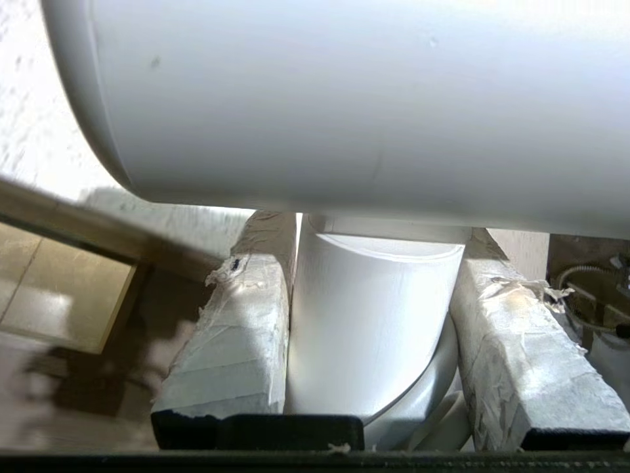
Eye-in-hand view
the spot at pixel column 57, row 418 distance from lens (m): 0.70
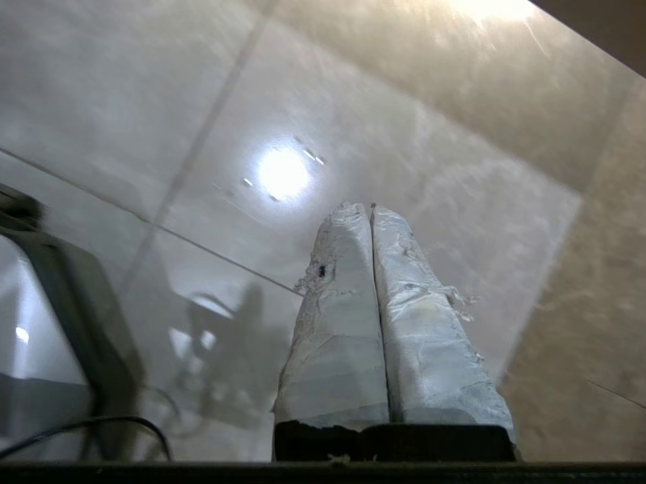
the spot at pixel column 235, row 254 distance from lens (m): 0.60
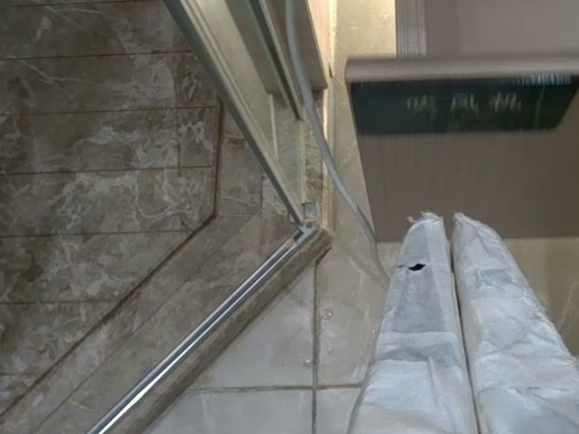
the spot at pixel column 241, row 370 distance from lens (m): 0.65
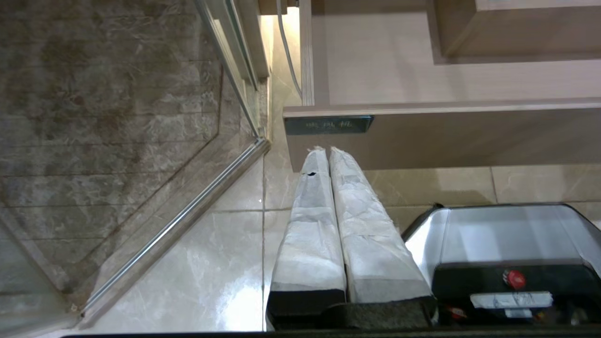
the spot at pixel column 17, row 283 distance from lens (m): 0.68
